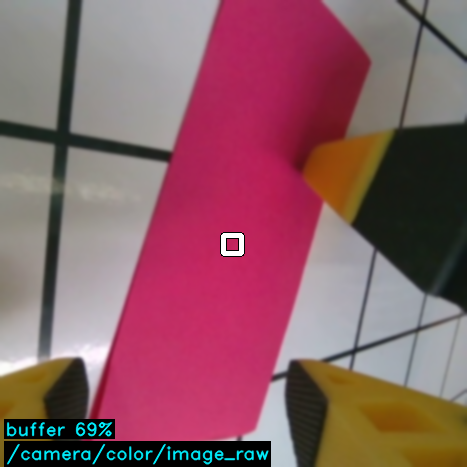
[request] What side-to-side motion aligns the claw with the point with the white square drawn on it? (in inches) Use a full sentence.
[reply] The lateral move that lines the hand up with the point with the white square drawn on it is 0.7 in right.
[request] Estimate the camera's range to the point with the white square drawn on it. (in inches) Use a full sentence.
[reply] From where the picture was taken, the point with the white square drawn on it is about 6.2 in away.
